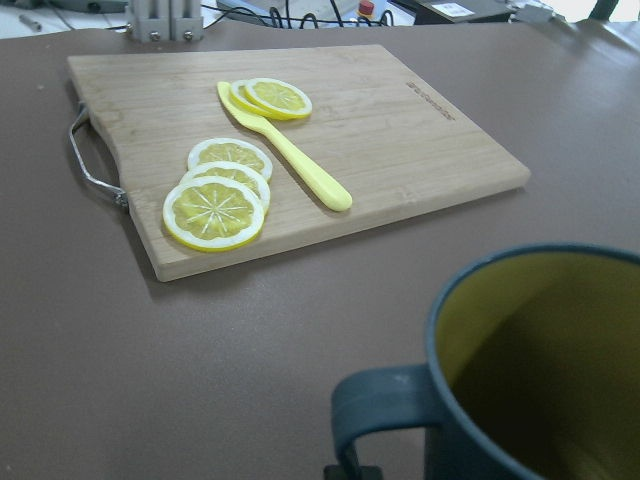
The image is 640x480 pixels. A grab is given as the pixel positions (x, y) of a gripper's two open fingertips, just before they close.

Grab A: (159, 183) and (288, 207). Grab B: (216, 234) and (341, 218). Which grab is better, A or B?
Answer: A

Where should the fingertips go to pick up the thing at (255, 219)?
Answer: [[156, 190], [282, 223]]

